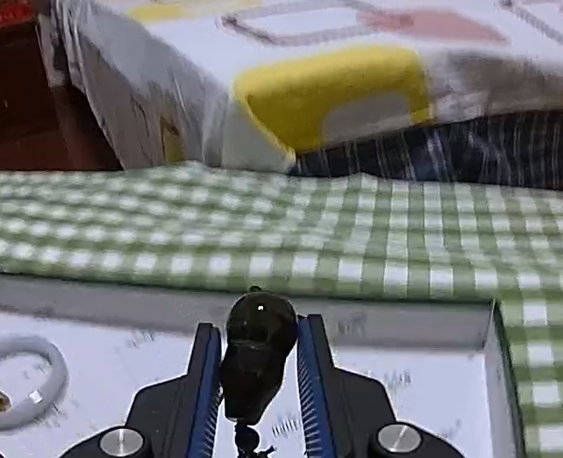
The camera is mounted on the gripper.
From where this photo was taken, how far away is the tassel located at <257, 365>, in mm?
roughly 116 mm
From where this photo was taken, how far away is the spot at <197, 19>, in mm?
roughly 759 mm
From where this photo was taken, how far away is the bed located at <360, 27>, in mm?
roughly 654 mm
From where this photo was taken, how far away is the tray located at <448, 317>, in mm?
roughly 275 mm
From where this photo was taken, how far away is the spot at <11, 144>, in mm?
roughly 1954 mm
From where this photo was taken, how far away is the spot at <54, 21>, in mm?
roughly 2099 mm
